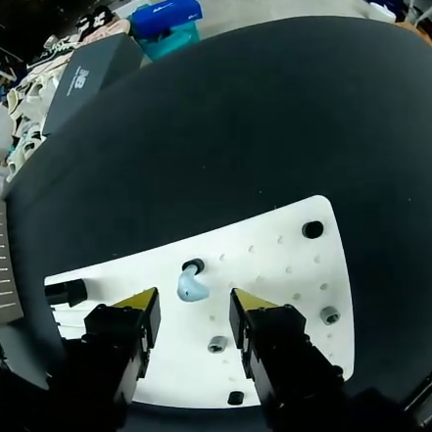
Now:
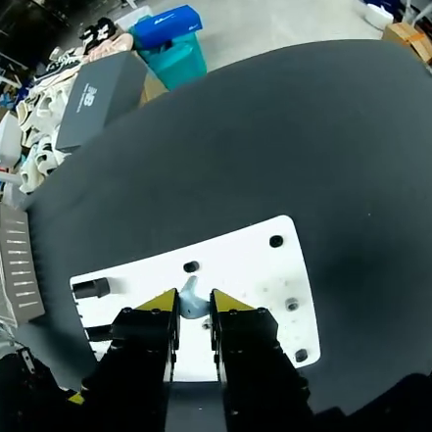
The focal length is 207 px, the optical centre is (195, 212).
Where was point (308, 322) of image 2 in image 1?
[344, 335]
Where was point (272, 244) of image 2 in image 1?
[308, 234]
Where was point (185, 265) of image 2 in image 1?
[185, 265]
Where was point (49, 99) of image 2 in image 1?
[40, 86]
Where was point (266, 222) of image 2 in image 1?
[298, 204]
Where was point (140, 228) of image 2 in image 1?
[126, 215]
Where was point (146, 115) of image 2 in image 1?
[140, 79]
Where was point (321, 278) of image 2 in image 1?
[362, 278]
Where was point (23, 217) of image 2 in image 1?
[1, 207]
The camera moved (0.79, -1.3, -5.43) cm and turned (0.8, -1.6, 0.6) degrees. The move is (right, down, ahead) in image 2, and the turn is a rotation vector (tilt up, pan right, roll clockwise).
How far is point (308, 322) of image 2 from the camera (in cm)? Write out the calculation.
Same point in image 1: (344, 335)
Lens distortion: too large to triangulate
Depth by eye ≈ 15.2 cm
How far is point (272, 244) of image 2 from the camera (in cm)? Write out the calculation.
Same point in image 1: (308, 234)
Lens distortion: too large to triangulate
Depth by eye ≈ 16.6 cm
